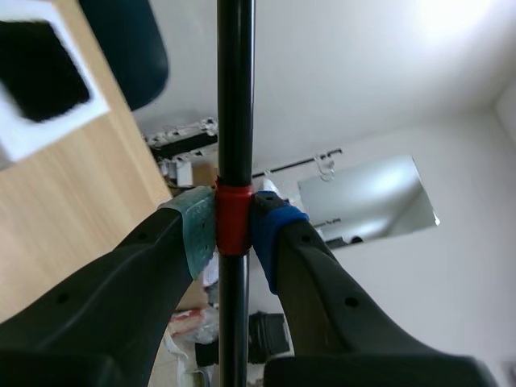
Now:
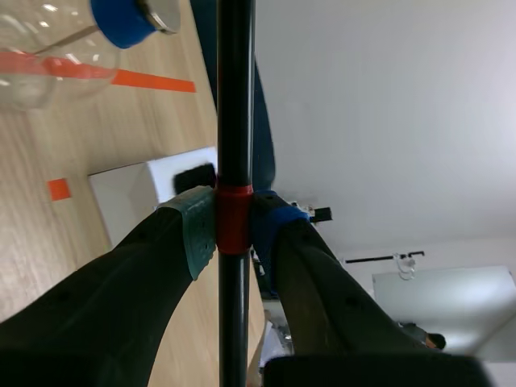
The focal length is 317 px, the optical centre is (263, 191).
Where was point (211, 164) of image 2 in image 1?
[49, 25]
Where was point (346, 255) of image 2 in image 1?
[270, 165]
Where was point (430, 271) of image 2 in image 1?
[347, 169]
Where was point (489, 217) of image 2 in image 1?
[395, 109]
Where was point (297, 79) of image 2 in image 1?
out of view
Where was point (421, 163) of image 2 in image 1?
[332, 59]
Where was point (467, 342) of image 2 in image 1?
[380, 227]
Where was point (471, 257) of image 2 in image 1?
[381, 150]
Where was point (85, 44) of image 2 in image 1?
out of view
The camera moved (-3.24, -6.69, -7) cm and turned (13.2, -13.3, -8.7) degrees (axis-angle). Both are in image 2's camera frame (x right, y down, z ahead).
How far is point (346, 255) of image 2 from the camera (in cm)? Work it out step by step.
In image 1: (270, 165)
Lens distortion: small
Corrected for the turn = (270, 165) rotated by (-13.2, 13.3, 8.7) degrees = (344, 246)
Disparity in y = 246 - 255 = -9 px, too small to triangulate
Depth ≈ 240.5 cm
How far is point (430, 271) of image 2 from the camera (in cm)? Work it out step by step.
In image 1: (347, 169)
Lens distortion: small
Corrected for the turn = (347, 169) rotated by (-13.2, 13.3, 8.7) degrees = (432, 265)
Disparity in y = 265 - 271 = -6 px, too small to triangulate
Depth ≈ 225.8 cm
